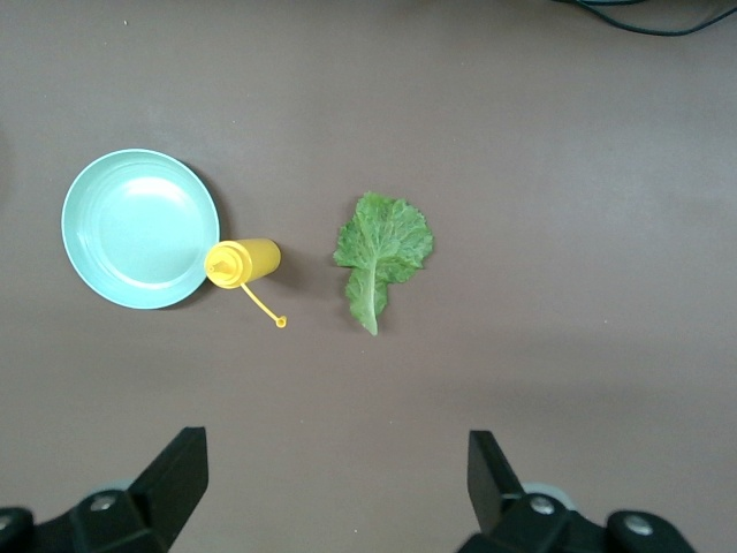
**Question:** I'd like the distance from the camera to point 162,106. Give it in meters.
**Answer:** 0.557 m

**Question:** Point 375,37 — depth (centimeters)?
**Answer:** 54.2 cm

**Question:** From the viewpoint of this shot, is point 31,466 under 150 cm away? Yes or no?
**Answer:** Yes

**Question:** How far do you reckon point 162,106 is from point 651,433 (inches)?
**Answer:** 30.4 in

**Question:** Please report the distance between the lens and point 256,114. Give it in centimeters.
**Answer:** 55.6 cm

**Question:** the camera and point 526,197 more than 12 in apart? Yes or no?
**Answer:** Yes

